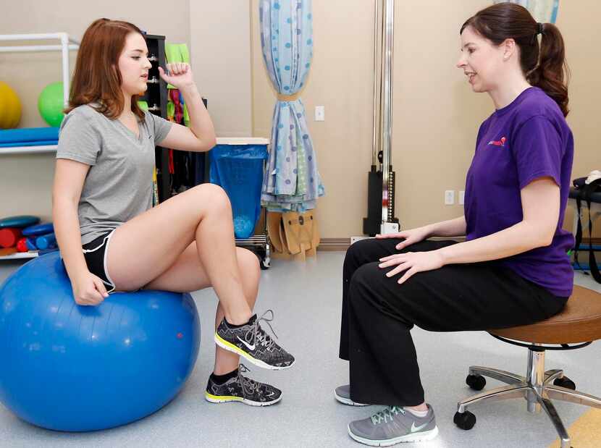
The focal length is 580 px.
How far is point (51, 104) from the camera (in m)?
3.656
